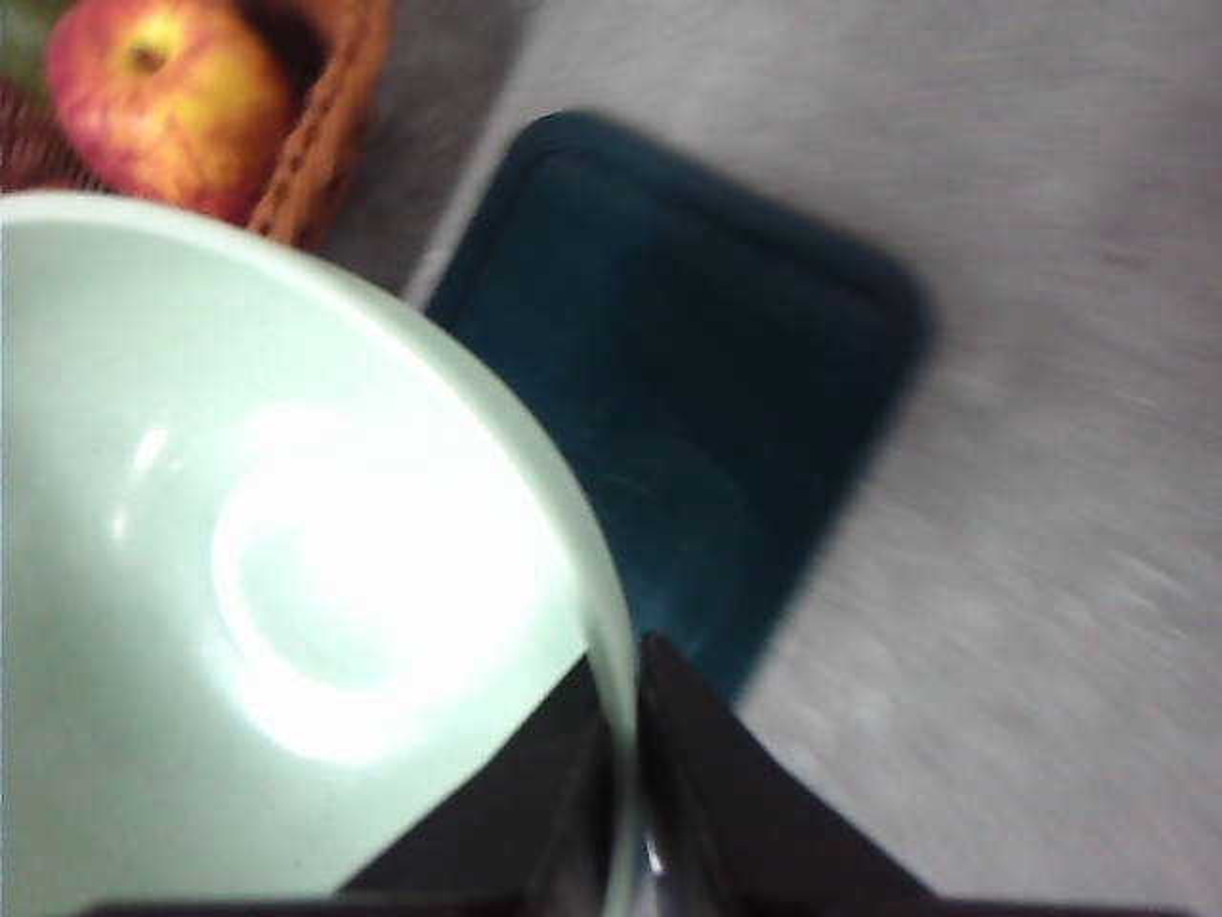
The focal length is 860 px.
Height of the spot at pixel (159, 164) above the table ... 64 mm.
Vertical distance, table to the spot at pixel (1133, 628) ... 0 mm.
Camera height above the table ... 295 mm.
